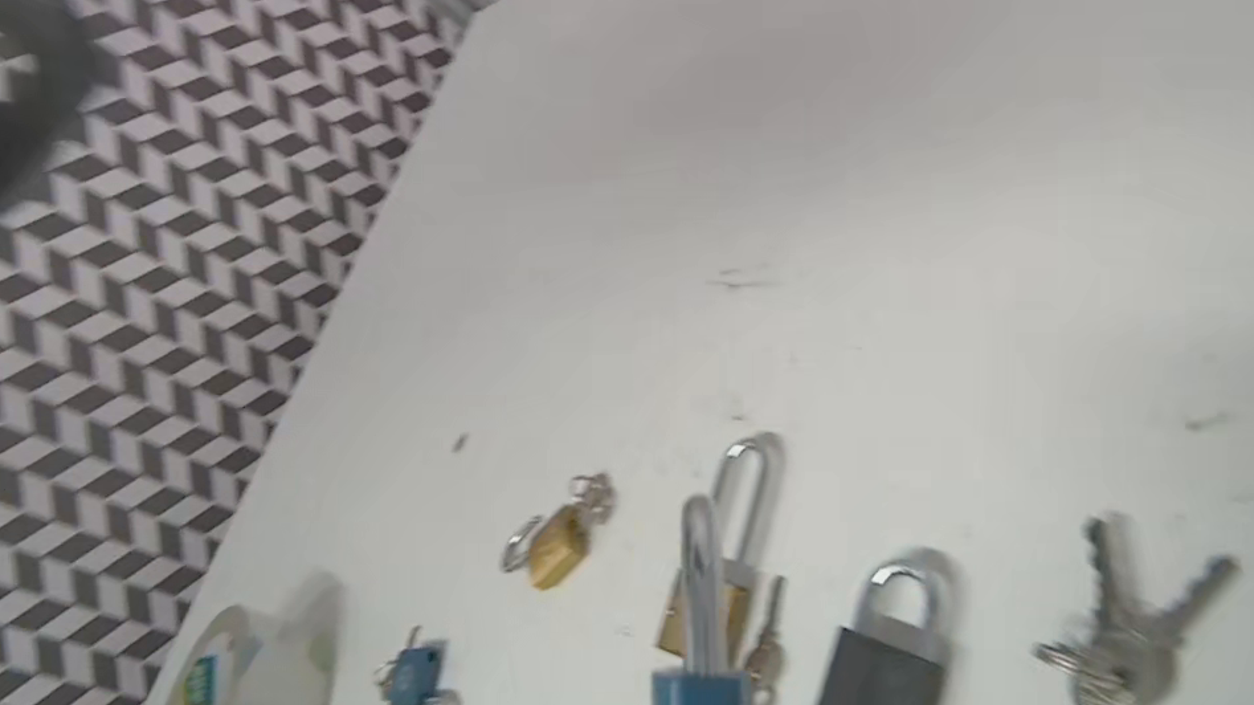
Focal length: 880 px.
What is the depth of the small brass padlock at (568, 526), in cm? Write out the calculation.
Actual span ≈ 4.8 cm
Opposite edges: (527, 568), (611, 483)
Span in the image = √((611 − 527)² + (568 − 483)²) = 120 px
Distance = focal length × actual span ÷ span in the image = 880 × 4.8 ÷ 120 = 35.2 cm
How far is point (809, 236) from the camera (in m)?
0.35
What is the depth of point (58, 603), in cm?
68.5
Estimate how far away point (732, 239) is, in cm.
38.3
